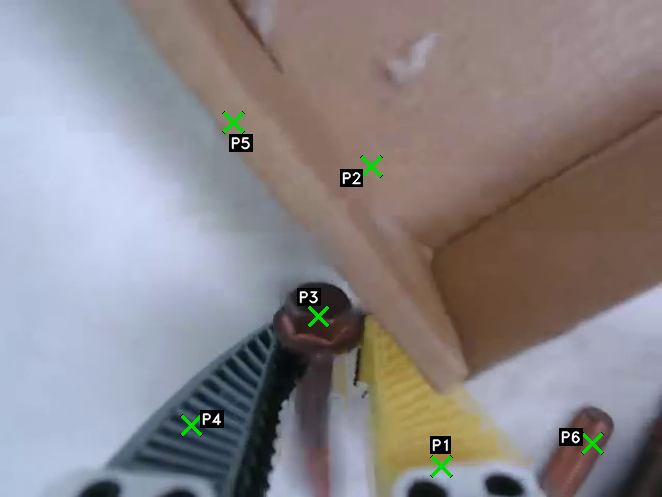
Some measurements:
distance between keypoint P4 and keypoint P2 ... 68 mm
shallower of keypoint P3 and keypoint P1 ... keypoint P1
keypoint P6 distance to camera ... 142 mm
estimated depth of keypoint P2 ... 111 mm
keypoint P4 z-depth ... 88 mm
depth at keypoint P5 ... 79 mm
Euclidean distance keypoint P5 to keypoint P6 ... 140 mm
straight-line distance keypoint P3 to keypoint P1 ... 43 mm
